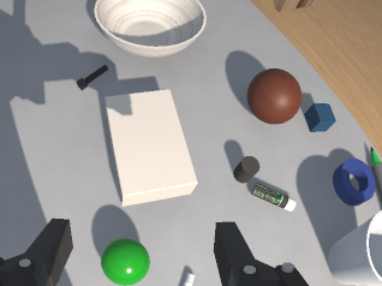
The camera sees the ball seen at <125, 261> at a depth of 23.5 cm.
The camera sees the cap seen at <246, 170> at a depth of 31.7 cm.
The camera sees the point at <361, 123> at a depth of 137.9 cm.
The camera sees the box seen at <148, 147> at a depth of 29.7 cm.
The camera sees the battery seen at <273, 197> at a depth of 32.3 cm.
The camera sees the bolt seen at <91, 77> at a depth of 35.2 cm.
